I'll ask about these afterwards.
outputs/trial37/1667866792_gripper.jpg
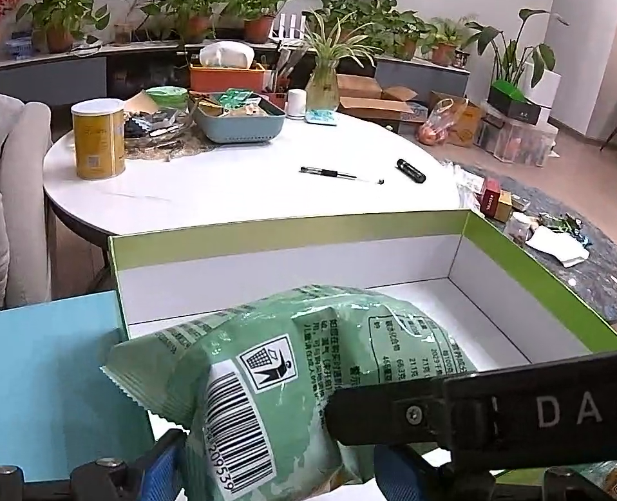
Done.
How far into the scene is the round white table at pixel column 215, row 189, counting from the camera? roughly 0.701 m
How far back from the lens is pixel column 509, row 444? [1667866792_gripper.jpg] roughly 0.078 m
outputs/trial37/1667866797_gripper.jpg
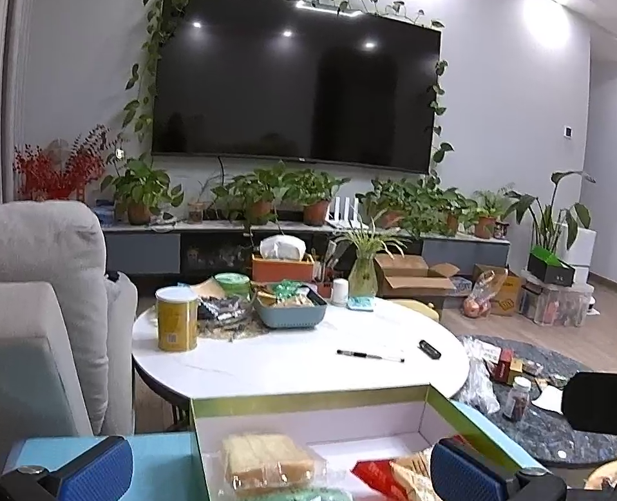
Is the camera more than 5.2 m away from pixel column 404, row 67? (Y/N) N
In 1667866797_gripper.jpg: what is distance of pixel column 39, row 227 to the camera roughly 0.477 m
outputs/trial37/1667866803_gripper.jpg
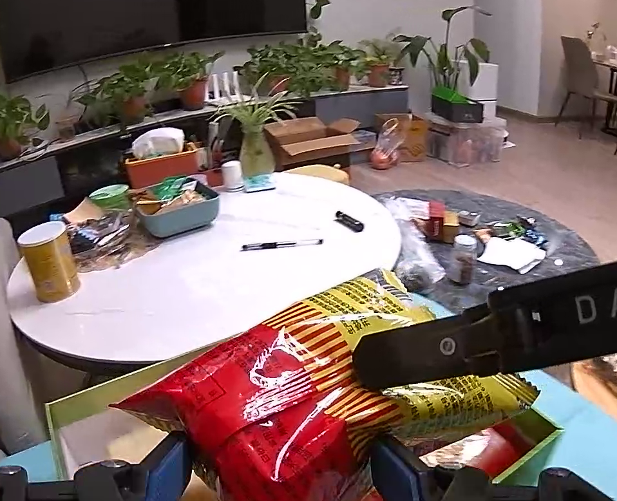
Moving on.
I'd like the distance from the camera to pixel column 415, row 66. roughly 2.822 m
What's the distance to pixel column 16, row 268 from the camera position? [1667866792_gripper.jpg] roughly 0.501 m
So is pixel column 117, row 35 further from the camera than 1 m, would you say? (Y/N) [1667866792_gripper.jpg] Y
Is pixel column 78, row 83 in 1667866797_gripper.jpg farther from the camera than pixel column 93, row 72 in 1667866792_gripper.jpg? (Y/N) Y
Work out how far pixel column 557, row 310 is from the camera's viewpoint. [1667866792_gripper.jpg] roughly 0.295 m
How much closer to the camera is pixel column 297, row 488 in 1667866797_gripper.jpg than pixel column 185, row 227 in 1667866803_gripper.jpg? 0.553 m
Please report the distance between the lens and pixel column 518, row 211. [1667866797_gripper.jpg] roughly 2.932 m
